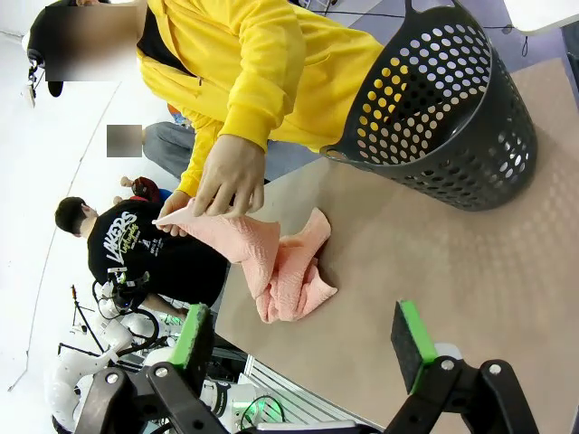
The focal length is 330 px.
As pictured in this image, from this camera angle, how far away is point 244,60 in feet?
1.679

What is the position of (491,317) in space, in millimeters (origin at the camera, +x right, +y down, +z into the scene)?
(266, 126, 363)

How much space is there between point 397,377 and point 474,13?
229.0 cm

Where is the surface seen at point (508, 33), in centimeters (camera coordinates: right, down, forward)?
(126.0, -109.6, 134.9)

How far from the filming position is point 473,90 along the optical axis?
43.6cm

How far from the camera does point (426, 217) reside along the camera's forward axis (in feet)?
1.732

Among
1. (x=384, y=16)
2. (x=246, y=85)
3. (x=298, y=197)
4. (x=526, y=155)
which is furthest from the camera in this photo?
(x=384, y=16)

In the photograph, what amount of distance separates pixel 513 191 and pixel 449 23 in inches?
9.52

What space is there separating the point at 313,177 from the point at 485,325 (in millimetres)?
655

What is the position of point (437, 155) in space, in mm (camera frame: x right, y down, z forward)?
(148, -67, 302)

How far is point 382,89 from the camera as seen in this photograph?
455mm

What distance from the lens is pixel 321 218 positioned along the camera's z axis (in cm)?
79.1

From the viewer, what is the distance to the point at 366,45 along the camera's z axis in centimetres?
65.6

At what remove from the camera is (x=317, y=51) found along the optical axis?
2.087ft

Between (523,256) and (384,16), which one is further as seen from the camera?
(384,16)

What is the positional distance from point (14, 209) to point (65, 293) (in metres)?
1.240

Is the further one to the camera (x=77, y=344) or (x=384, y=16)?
(x=77, y=344)

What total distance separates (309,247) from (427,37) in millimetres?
511

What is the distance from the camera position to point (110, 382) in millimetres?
87

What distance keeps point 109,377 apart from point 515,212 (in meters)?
0.477

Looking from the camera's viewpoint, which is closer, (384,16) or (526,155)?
(526,155)

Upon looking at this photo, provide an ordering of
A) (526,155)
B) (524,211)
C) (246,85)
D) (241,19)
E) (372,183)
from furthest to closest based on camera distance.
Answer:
1. (372,183)
2. (241,19)
3. (246,85)
4. (524,211)
5. (526,155)

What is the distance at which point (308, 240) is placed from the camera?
76.7cm
